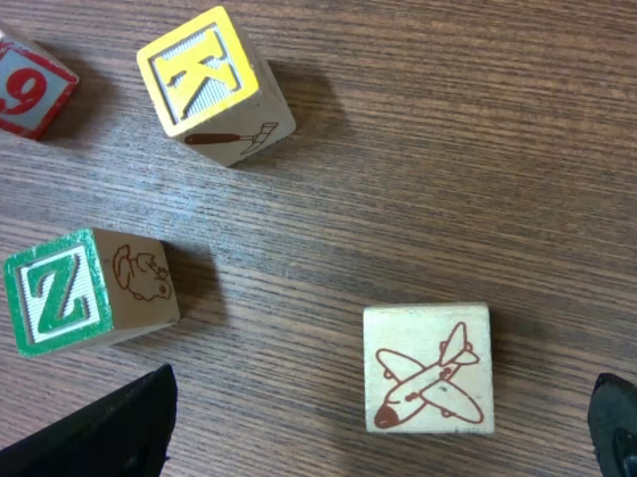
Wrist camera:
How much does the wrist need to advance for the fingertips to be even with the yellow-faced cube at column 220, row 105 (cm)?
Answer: Approximately 5cm.
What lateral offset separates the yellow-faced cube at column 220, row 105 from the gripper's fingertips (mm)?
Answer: Should be 44mm left.
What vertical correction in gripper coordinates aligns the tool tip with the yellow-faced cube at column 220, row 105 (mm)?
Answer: It's 55mm up.
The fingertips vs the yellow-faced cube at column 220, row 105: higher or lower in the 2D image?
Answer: In the 2D image, the fingertips appear lower than the yellow-faced cube at column 220, row 105.
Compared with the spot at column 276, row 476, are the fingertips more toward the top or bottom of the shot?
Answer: The fingertips are nearer the top of the shot than the spot at column 276, row 476.
